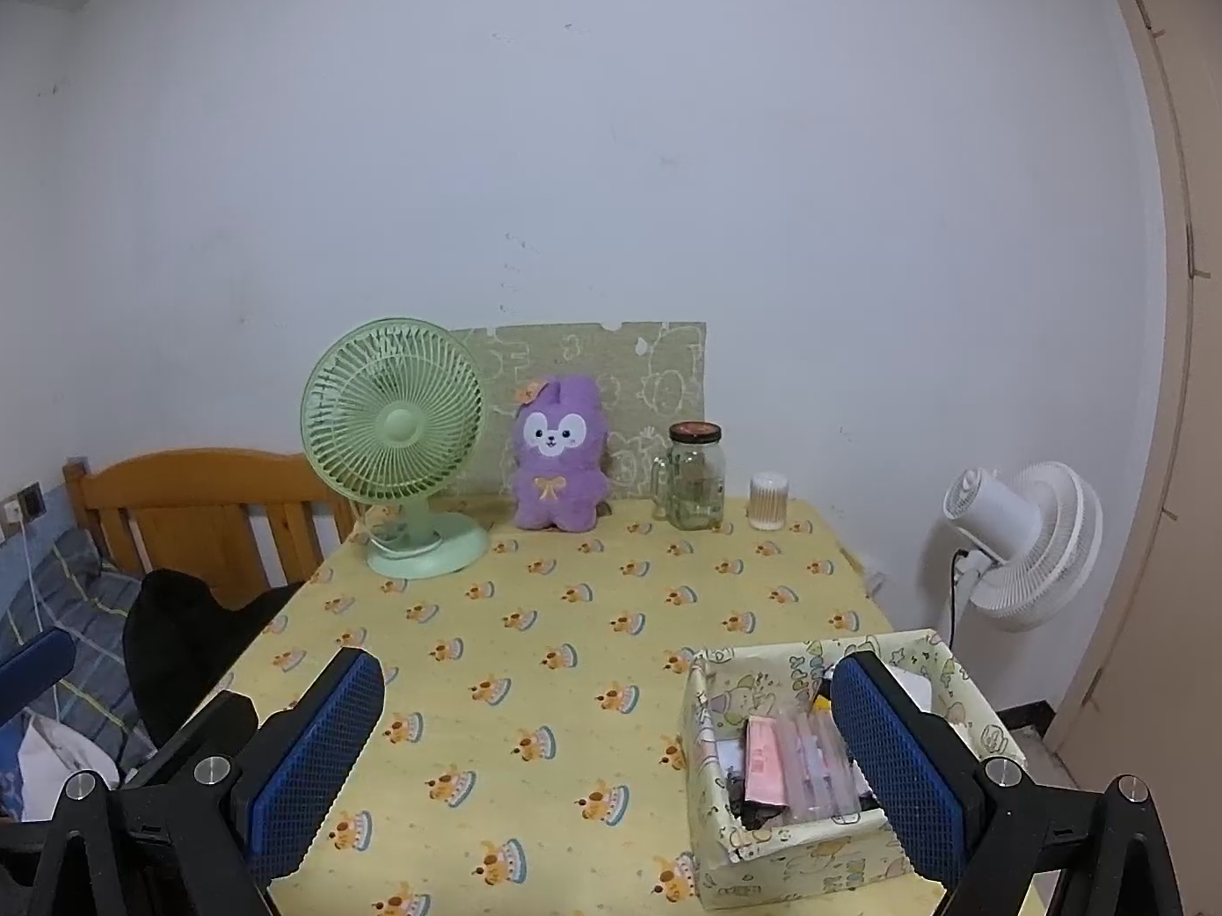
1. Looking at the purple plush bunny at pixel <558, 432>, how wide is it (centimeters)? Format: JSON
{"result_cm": 12.3}
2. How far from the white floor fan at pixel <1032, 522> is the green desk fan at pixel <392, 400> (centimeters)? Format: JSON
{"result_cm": 90.4}
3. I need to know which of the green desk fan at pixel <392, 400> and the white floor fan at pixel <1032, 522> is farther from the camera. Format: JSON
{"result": "white floor fan"}
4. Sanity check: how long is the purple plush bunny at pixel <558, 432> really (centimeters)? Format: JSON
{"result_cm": 22.0}
